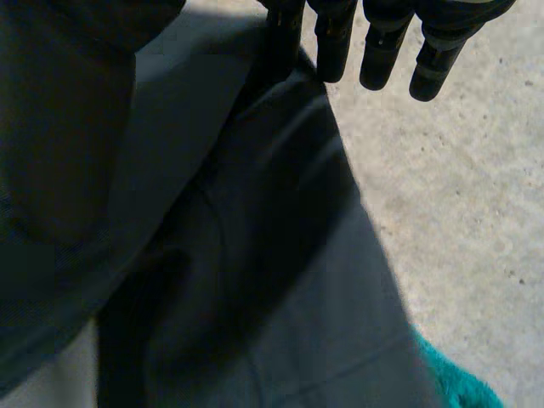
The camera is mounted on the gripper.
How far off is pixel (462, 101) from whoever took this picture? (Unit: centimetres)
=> 57.6 cm
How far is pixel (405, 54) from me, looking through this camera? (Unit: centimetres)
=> 59.5 cm
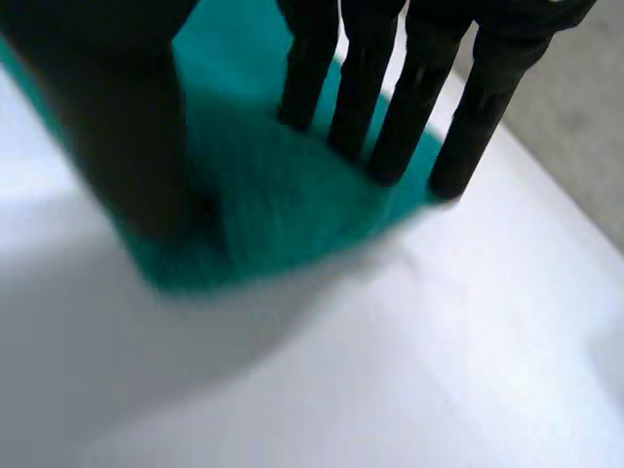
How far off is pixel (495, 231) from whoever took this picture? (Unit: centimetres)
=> 33.6 cm
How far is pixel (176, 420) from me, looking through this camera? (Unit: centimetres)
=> 11.2 cm
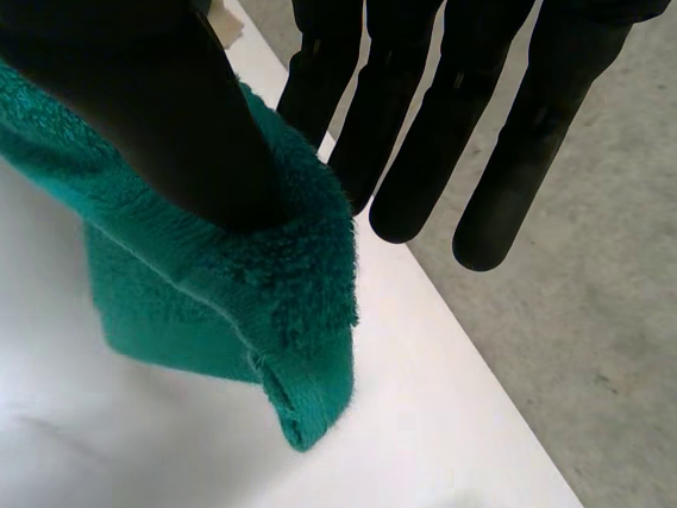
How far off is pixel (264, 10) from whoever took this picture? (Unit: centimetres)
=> 79.7 cm
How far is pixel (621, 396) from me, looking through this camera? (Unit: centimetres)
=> 53.5 cm
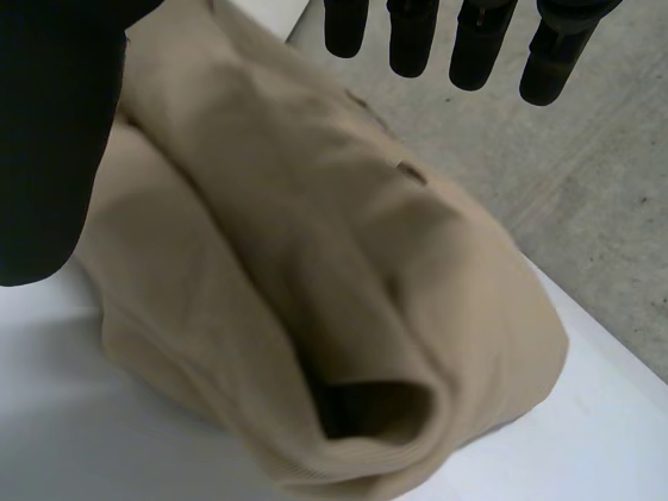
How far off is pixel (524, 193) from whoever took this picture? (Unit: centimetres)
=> 68.5 cm
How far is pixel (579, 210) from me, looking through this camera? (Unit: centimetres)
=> 64.5 cm
